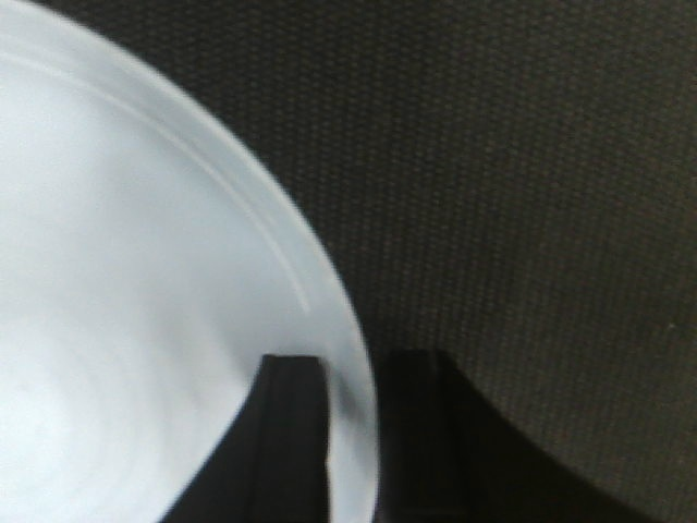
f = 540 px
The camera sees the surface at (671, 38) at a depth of 10 cm.
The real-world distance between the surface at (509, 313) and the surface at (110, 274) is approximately 8 cm.
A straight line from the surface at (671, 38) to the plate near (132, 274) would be 11 cm long.
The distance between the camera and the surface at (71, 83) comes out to 9 cm.
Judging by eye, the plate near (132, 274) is 10 cm from the camera.
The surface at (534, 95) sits 10 cm from the camera.
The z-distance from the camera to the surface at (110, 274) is 10 cm.
